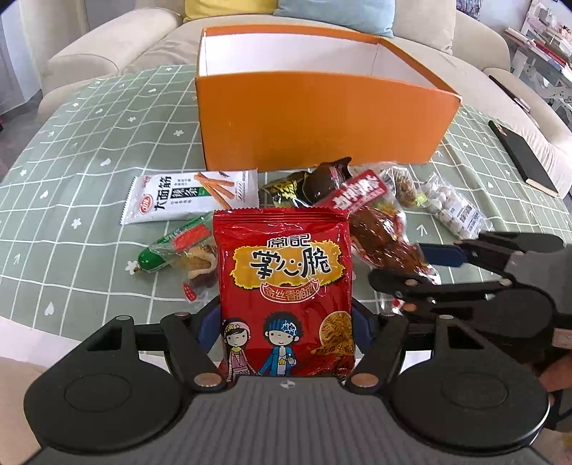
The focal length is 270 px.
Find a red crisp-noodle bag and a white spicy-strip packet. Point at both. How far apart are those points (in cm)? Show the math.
Red crisp-noodle bag: pixel (285, 262), depth ≈ 14.3 cm
White spicy-strip packet: pixel (165, 196), depth ≈ 23.8 cm
Gap in the image plane ≈ 12.8 cm
Depth gap = 23.8 - 14.3 = 9.5 cm
Total distance = √(gap in the image plane² + depth gap²) = √(12.8² + 9.5²) = 15.9 cm
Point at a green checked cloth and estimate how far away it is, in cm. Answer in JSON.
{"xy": [68, 257], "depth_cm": 20.0}
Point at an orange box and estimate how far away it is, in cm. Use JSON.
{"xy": [286, 97], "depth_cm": 20.5}
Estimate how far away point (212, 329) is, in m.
0.111
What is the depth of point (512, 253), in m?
0.131
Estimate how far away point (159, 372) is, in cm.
5.8
